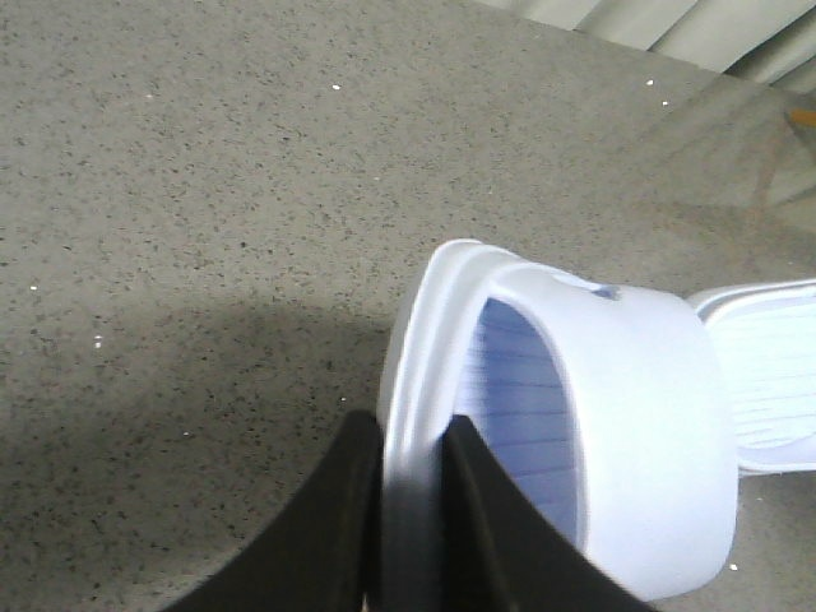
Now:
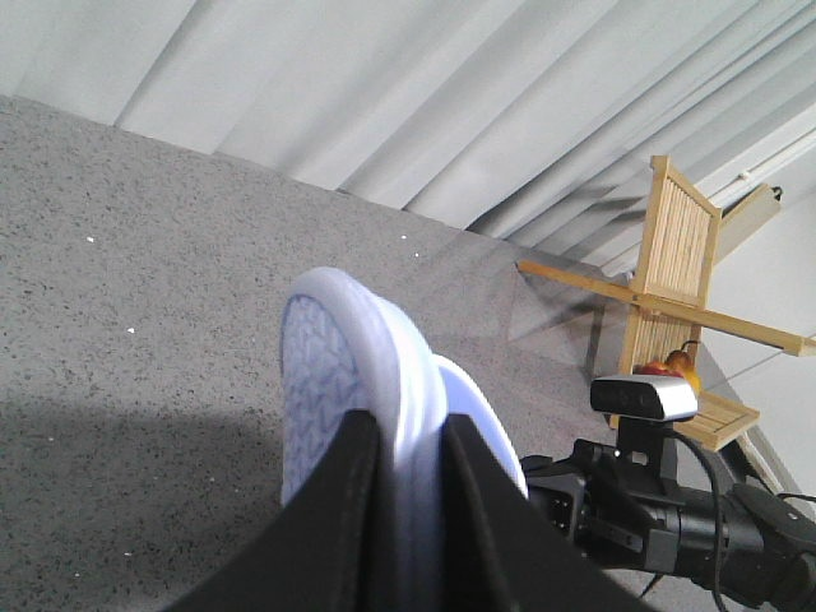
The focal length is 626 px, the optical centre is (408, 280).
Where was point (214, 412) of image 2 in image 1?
hidden
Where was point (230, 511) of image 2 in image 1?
hidden
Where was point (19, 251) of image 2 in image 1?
[277, 99]
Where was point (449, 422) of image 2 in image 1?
on the gripper
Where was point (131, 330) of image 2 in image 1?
[378, 178]
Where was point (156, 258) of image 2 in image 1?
[395, 106]
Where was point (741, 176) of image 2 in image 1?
out of view
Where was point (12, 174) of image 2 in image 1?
[264, 21]
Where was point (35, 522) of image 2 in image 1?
[309, 347]
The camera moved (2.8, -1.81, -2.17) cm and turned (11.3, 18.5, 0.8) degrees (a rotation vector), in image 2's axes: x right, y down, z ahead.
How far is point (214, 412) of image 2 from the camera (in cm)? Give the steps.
In image 1: hidden, so can't triangulate
Depth ≈ 41.6 cm
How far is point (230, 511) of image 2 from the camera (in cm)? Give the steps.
In image 1: hidden, so can't triangulate
Depth ≈ 38.3 cm
